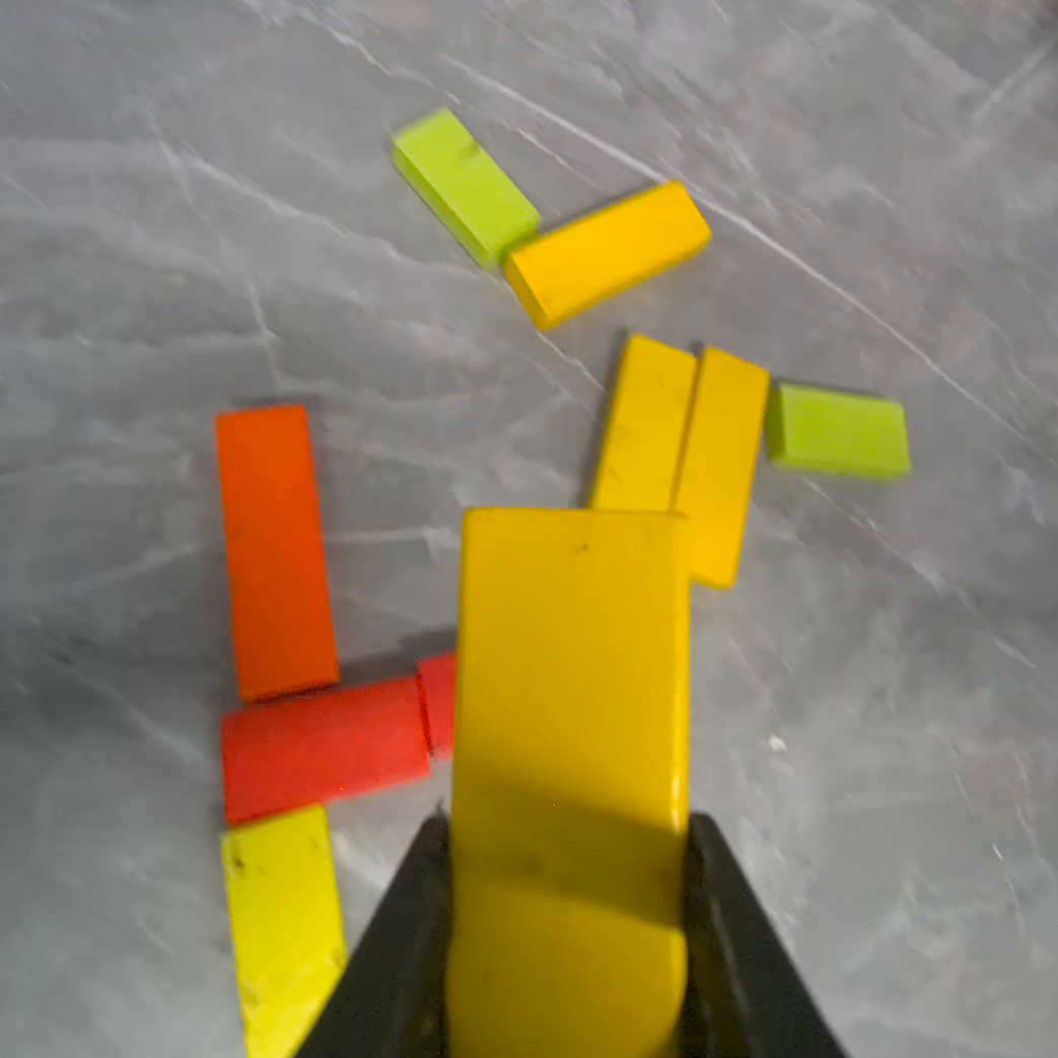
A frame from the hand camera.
**Question:** Quick check: width of the lime green bar at (490,216)? In cm, please. Round it. Digits only.
**Answer:** 3

**Question:** How far do you reckon the lime green bar at (490,216) is from the bright yellow bar at (287,926)? In cm, please. Round it. Digits only.
**Answer:** 24

